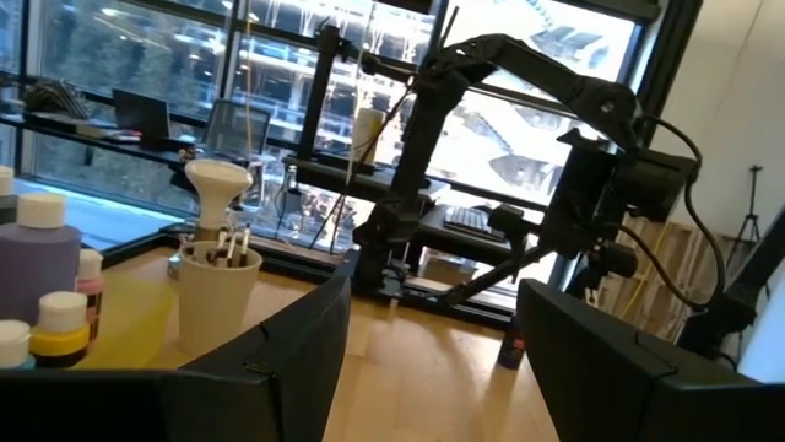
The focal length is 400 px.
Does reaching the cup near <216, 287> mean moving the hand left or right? left
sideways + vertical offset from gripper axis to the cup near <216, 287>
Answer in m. left 0.192 m, down 0.140 m
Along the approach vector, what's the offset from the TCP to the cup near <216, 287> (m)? approx. 0.255 m
